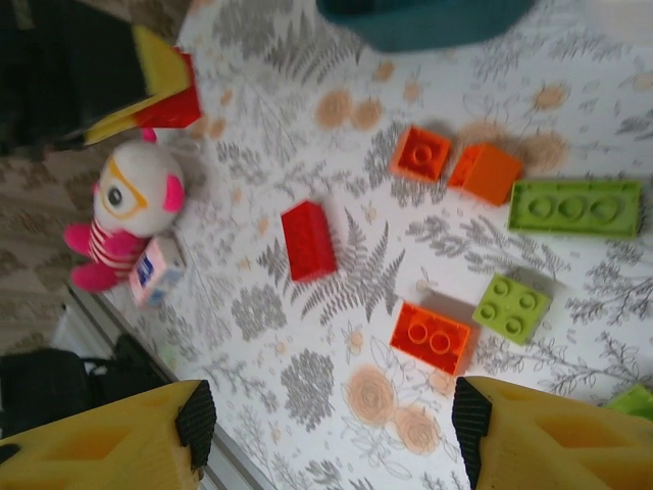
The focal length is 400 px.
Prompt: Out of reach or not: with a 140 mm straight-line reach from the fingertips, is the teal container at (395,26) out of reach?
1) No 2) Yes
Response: 2) Yes

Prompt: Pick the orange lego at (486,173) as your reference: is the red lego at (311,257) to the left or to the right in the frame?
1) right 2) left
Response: 2) left

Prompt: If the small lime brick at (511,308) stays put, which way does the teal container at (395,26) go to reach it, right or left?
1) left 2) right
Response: 2) right

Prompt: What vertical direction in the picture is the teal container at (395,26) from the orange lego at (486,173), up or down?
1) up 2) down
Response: 1) up

